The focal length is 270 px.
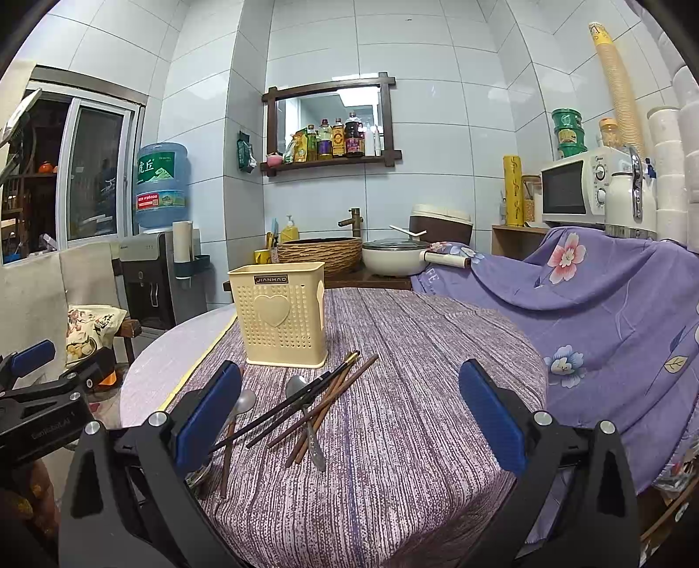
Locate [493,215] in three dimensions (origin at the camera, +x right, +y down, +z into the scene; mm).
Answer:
(792, -374, 1307)

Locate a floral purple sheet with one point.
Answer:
(613, 316)

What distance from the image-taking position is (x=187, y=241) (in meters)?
0.94

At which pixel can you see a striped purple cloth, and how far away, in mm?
(393, 439), 242 mm

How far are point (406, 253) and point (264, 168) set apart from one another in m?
0.96

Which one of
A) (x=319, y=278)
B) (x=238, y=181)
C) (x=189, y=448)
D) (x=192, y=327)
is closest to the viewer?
(x=189, y=448)

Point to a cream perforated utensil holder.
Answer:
(281,313)

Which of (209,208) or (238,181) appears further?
(238,181)

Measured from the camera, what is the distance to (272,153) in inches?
52.46

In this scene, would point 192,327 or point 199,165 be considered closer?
point 192,327

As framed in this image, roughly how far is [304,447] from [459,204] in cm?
139.5

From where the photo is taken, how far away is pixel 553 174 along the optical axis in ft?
2.56

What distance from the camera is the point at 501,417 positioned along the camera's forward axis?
70 millimetres

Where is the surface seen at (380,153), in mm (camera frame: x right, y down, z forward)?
(160, -674, 1275)

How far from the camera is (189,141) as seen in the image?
104.7cm

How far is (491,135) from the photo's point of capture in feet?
3.94

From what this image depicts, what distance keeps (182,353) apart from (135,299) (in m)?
0.86

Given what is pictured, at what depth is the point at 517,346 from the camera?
40.2 cm

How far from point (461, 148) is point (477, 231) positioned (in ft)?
1.55

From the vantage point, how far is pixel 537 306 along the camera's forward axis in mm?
627
